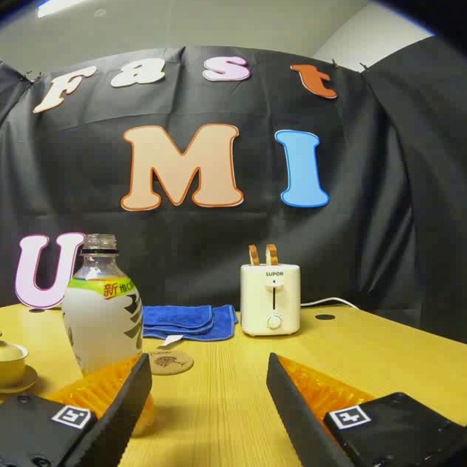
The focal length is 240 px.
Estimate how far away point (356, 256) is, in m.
0.638
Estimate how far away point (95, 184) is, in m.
0.671
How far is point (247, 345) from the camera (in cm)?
41.3
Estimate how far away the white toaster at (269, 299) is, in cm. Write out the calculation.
Real size: about 12.0 cm
Edge pixels: (240, 299), (300, 299)
Size in pixels = 300 - 240 = 60 px
Depth = focal length * real size / size in pixels = 240 * 12.0 / 60 = 48.0 cm
